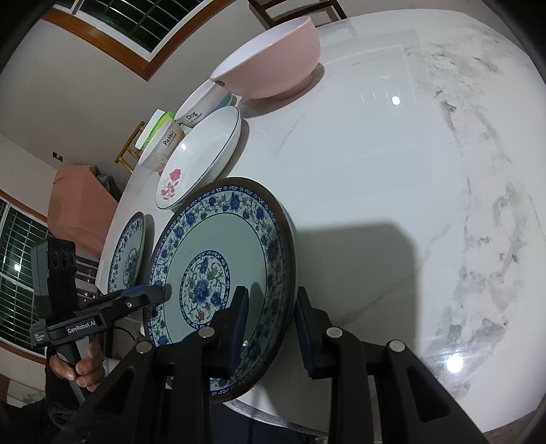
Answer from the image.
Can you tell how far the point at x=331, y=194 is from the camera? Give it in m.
0.143 metres, roughly.
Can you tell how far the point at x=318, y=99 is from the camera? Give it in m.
0.193 metres, roughly.
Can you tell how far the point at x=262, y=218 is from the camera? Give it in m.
0.150 metres, roughly.
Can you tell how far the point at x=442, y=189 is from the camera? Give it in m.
0.095 metres, roughly.
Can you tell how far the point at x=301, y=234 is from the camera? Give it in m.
0.146 metres, roughly.
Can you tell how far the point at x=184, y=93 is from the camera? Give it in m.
1.065 metres, roughly.
